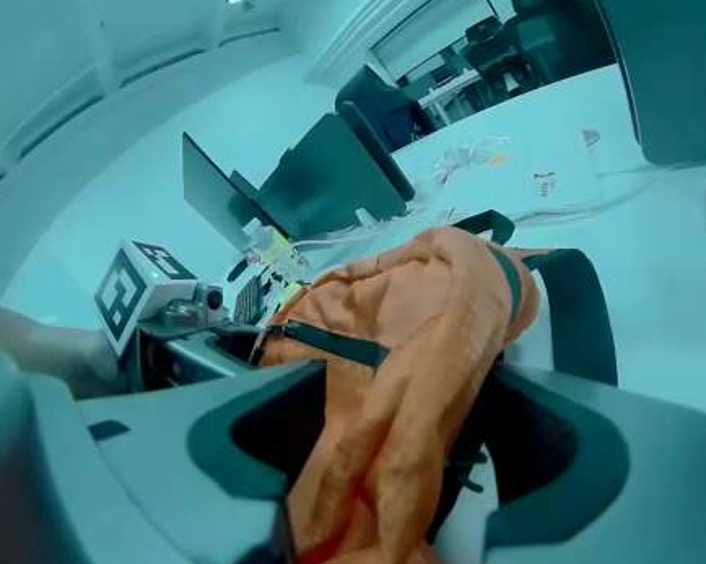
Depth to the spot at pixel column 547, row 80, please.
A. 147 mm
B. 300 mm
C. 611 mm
C. 611 mm
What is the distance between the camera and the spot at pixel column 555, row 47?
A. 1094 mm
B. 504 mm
B. 504 mm
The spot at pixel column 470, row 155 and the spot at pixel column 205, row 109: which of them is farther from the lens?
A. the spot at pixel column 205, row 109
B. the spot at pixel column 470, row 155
A. the spot at pixel column 205, row 109
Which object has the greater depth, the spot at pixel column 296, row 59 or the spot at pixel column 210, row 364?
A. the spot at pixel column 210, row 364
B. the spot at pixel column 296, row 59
B. the spot at pixel column 296, row 59
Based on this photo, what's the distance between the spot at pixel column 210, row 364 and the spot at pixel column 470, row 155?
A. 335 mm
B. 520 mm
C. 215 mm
B. 520 mm
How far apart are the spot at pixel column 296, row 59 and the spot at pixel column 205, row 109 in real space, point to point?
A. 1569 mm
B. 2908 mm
A. 1569 mm
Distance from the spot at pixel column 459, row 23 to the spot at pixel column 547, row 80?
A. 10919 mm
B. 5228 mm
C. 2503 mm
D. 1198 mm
C. 2503 mm
